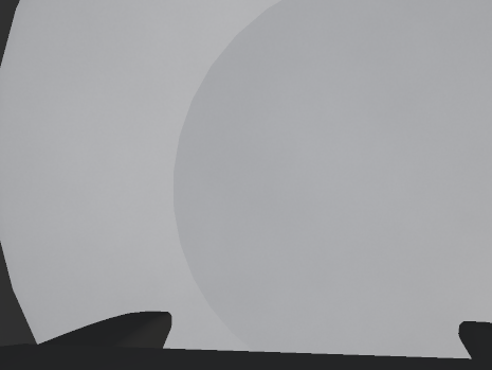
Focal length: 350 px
What forward advance puts the fingertips level with the plate at 312,146 in centimetres? Roughly is fine. -> approx. 3 centimeters
How far am I from the surface at 26,332, measured at the fingertips in centimetres? Roughly is fine. -> approx. 11 centimeters
Is the gripper's aim off the plate at 312,146 by no more than 3 centimeters? True or false? -> false
